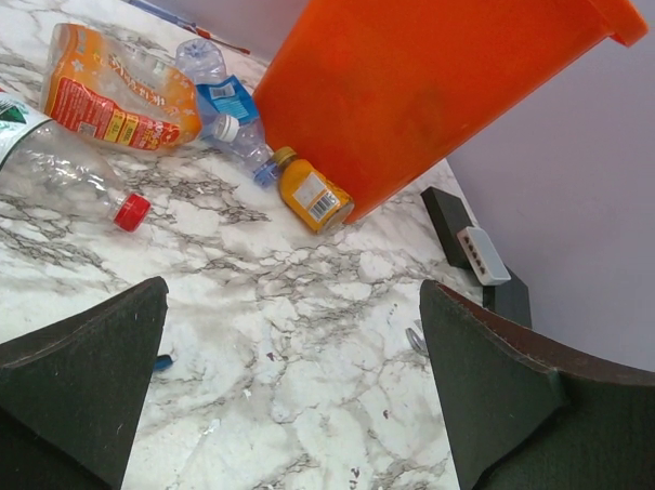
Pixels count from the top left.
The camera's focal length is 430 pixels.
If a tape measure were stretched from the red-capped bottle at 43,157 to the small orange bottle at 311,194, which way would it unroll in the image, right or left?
right

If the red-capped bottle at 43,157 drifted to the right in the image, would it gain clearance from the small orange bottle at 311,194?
no

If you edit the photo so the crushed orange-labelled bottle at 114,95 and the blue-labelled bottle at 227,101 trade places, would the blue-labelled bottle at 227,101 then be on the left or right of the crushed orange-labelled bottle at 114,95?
left

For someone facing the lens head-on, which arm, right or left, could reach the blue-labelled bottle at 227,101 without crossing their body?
right

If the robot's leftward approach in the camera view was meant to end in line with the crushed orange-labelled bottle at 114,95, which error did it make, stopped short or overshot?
stopped short

